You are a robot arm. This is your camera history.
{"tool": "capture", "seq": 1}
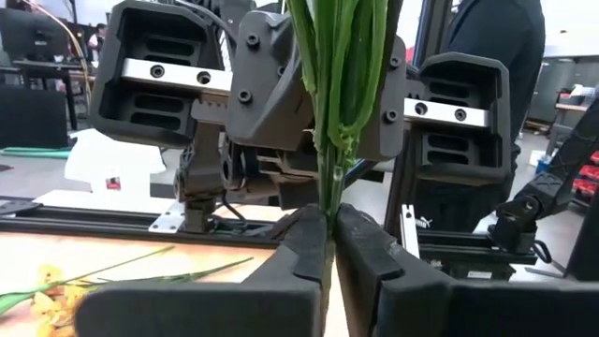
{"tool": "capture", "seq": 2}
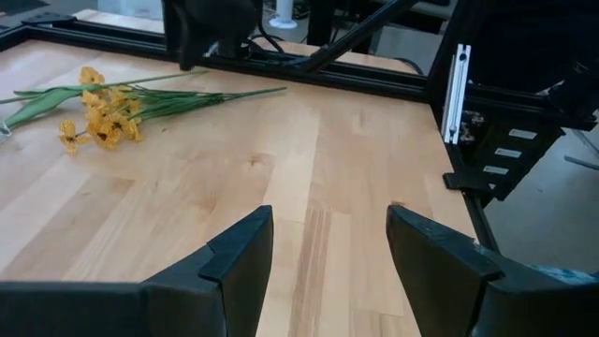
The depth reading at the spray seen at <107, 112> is 357 mm.
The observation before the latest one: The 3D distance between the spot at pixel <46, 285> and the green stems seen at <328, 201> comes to 465 mm.
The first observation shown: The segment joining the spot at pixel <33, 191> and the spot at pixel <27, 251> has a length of 2630 mm.
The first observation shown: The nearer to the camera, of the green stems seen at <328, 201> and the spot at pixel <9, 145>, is the green stems seen at <328, 201>.
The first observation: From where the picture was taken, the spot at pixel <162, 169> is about 2194 mm away.
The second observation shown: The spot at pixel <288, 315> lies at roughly 240 mm from the camera.
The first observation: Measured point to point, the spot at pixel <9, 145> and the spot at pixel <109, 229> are 3790 mm apart.
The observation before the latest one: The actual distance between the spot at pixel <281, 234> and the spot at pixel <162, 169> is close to 1898 mm.
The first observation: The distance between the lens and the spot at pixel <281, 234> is 570 mm.
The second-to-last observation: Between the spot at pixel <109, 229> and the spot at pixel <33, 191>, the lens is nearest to the spot at pixel <109, 229>.
